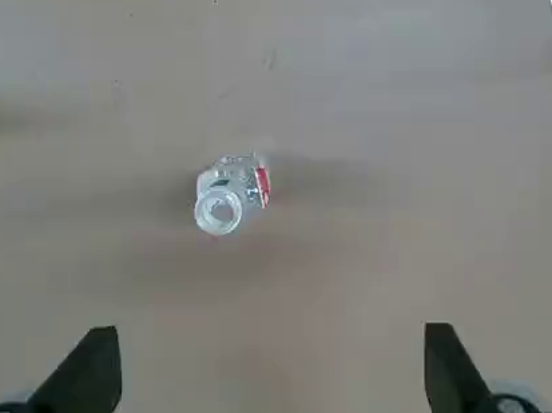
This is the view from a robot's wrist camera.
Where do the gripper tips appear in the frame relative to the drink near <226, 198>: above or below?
below
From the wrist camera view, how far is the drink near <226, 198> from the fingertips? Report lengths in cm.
roughly 29.7 cm
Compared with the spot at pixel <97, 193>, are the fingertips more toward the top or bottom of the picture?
bottom
